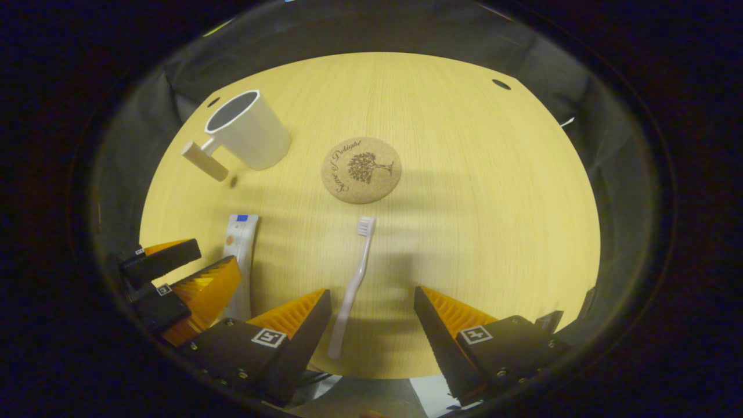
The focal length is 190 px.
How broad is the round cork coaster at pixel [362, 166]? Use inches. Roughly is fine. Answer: 4
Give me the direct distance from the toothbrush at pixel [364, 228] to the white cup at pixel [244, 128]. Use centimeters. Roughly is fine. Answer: 18
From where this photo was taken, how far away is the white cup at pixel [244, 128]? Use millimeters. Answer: 139
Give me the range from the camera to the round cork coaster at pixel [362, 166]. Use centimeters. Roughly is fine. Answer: 20
